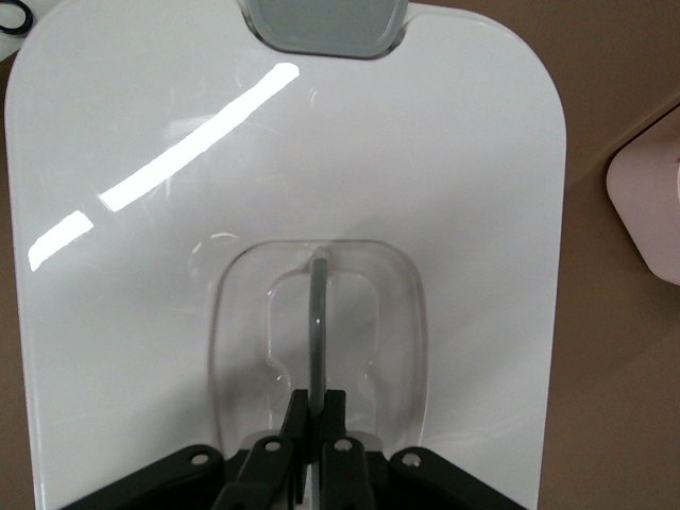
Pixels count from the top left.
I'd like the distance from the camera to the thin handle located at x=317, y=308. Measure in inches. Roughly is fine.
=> 6 inches
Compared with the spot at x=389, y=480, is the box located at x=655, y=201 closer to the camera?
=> no
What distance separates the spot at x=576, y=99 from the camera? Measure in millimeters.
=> 476 millimeters
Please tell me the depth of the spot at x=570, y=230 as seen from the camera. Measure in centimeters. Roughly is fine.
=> 50 centimeters
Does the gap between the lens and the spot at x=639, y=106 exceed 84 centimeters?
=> no
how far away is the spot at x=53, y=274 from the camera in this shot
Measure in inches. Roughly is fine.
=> 6 inches
